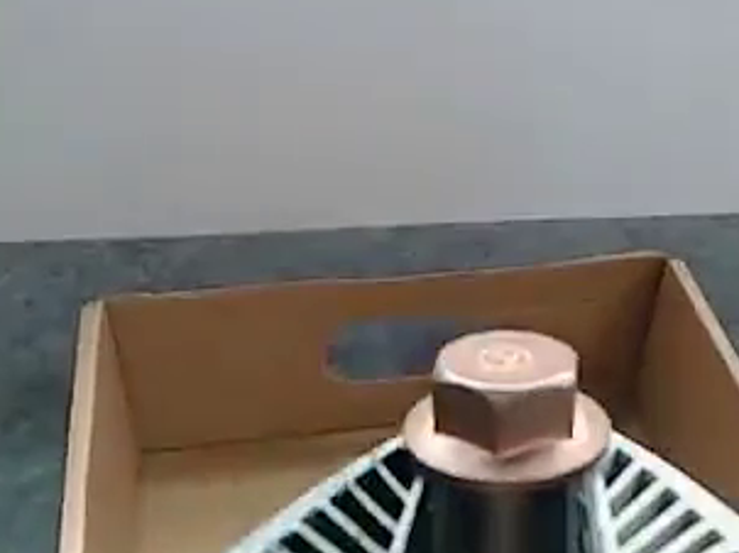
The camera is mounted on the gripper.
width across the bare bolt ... 0.015 m
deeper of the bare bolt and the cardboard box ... the cardboard box
